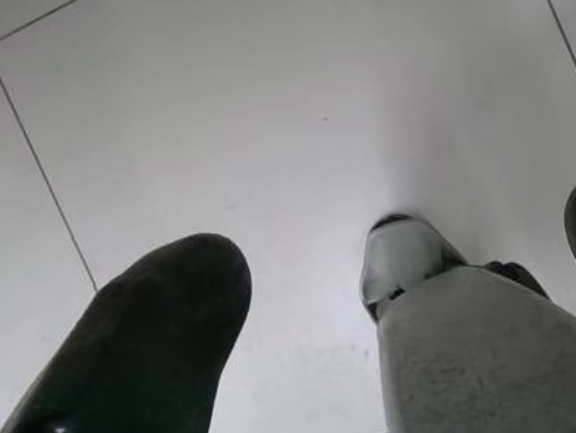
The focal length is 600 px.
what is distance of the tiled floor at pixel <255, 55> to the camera Around 62.2 cm.
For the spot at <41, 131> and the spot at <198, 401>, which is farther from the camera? The spot at <41, 131>, I'd say.
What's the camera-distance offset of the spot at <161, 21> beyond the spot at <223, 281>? Roughly 54.7 cm.
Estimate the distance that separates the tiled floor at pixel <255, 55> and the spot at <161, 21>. Close to 10.6 cm.
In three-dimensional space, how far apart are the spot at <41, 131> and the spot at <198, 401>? ~64.8 cm
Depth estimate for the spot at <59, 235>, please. I'd say 68.3 cm.
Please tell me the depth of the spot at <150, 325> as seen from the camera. Close to 7.4 cm.
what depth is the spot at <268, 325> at It's 63.9 cm away.
